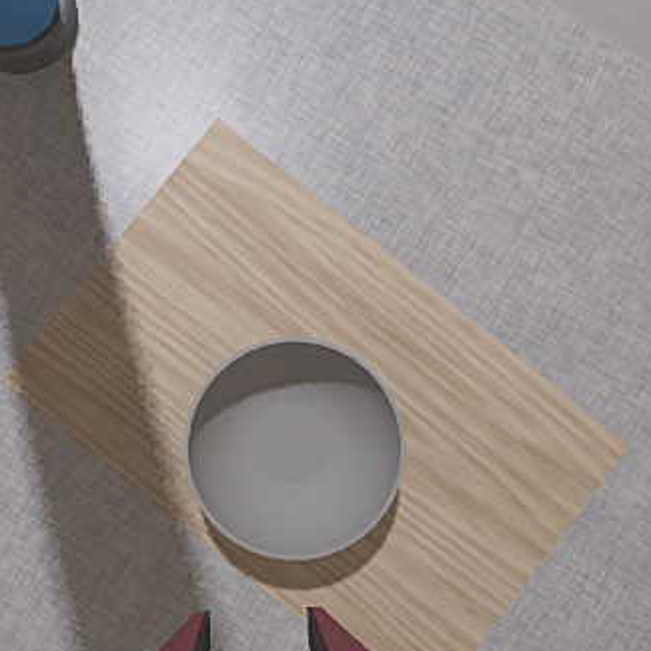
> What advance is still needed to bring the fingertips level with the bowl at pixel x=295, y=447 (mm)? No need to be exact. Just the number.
245
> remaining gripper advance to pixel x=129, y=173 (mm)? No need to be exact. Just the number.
250
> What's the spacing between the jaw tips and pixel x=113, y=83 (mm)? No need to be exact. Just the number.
404
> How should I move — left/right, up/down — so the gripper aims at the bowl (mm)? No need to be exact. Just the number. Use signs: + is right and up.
31, 26
